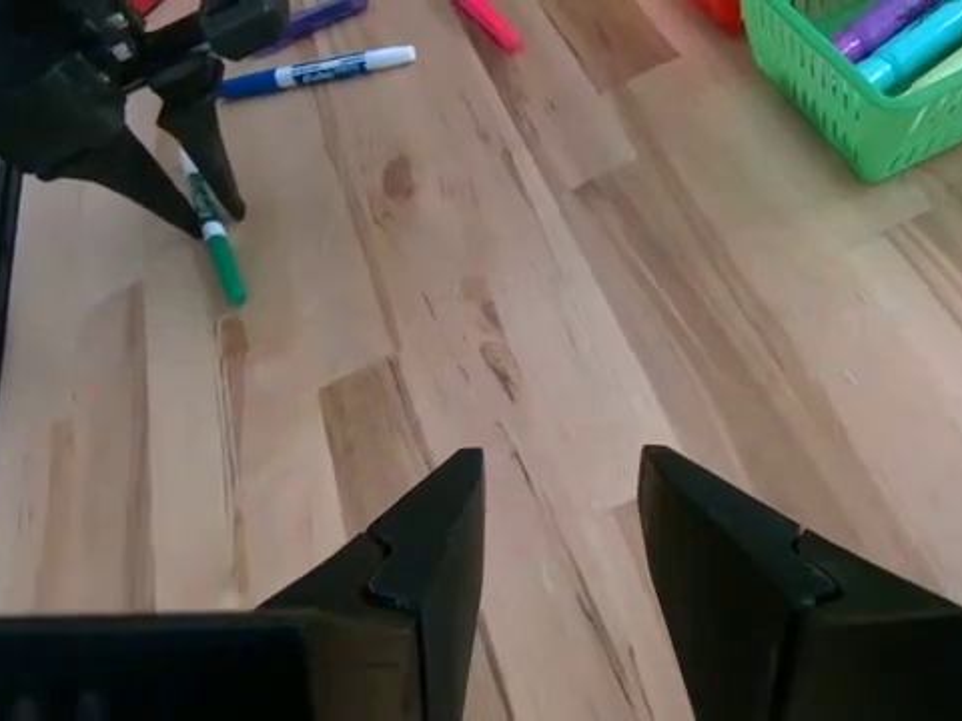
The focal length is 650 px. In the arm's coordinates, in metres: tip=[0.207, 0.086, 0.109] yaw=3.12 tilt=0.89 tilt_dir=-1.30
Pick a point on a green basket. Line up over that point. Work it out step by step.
Green basket: at (888, 131)
Going straight down, the gripper lands at: (664, 580)
Error right in the image ~ 0.094 m
Error up in the image ~ 0.137 m
Image right, in the arm's axes = (cos(yaw), sin(yaw)) = (cos(3.12), sin(3.12)) = (-1.000, 0.022)
Image up, in the arm's axes = (-sin(yaw), cos(yaw)) = (-0.022, -1.000)
Move = error right * image right + error up * image up = 0.094 * (-1.000, 0.022) + 0.137 * (-0.022, -1.000) = (-0.097, -0.135) m
Goal = tip + move = (0.207, 0.086) + (-0.097, -0.135) = (0.110, -0.049) m
Length of the move = sqrt((-0.097)**2 + (-0.135)**2) = 0.166 m
Lined up to begin with (within 0.02 m)? 0.166 >= 0.02, so no
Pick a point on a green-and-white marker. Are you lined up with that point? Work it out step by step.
Green-and-white marker: at (203, 199)
Going straight down, the gripper lands at: (664, 580)
Error right in the image ~ -0.229 m
Error up in the image ~ 0.211 m
Image right, in the arm's axes = (cos(yaw), sin(yaw)) = (cos(3.12), sin(3.12)) = (-1.000, 0.022)
Image up, in the arm's axes = (-sin(yaw), cos(yaw)) = (-0.022, -1.000)
Move = error right * image right + error up * image up = -0.229 * (-1.000, 0.022) + 0.211 * (-0.022, -1.000) = (0.224, -0.216) m
Goal = tip + move = (0.207, 0.086) + (0.224, -0.216) = (0.431, -0.130) m
Length of the move = sqrt(0.224**2 + (-0.216)**2) = 0.311 m
Lined up (within 0.02 m)? 0.311 >= 0.02, so no
